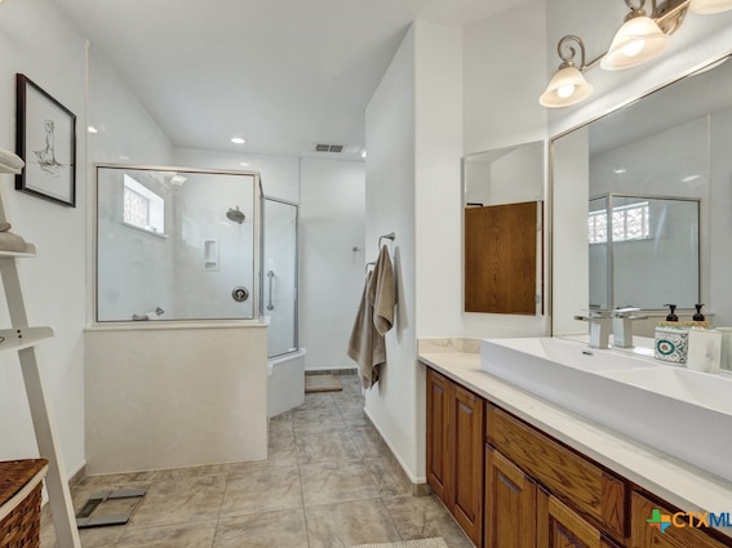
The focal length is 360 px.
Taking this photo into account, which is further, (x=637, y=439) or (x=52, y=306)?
(x=52, y=306)

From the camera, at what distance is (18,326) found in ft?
4.37

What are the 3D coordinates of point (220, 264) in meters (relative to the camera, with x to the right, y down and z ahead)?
(-1.16, -0.07, 2.80)

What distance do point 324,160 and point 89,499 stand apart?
12.8 feet

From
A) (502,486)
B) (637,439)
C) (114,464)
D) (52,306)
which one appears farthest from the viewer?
(114,464)

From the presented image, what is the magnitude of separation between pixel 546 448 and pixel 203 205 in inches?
106

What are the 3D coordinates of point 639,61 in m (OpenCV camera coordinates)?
(1.02, -0.80, 1.40)

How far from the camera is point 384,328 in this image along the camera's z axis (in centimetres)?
234

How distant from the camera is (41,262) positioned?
5.88 feet

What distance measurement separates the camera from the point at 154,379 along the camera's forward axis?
2.32 m

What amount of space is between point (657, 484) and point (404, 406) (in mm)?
1569

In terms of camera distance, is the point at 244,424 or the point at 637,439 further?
the point at 244,424

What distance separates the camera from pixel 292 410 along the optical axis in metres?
3.41

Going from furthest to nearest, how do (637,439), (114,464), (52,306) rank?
(114,464), (52,306), (637,439)

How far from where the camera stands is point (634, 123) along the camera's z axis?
5.01ft

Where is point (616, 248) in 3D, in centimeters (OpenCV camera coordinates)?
(109, -11, 163)

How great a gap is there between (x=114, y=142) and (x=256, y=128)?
1.33 meters

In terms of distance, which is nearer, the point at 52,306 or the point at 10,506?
the point at 10,506

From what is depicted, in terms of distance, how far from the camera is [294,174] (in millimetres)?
4477

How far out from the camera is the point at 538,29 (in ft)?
6.59

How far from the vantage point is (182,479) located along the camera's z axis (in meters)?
2.22

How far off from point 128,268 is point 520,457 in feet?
8.82

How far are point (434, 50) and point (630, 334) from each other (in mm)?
1787
